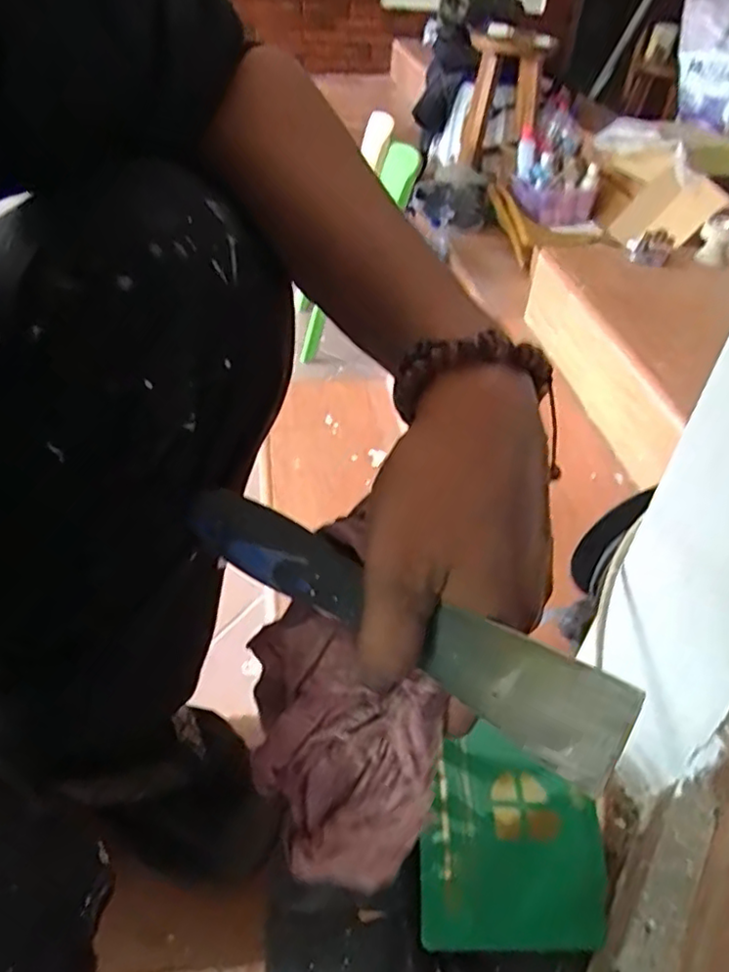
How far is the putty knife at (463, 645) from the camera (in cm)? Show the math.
Edge pixels: (208, 490), (621, 757)
Actual size across the line of sight ~ 18.8 cm
Size in the image = sqrt((621 - 208)**2 + (757 - 490)**2) = 492 px
Focal length ~ 640 px
Depth = focal length * actual size / size in the image = 640 * 18.8 / 492 = 24.5 cm
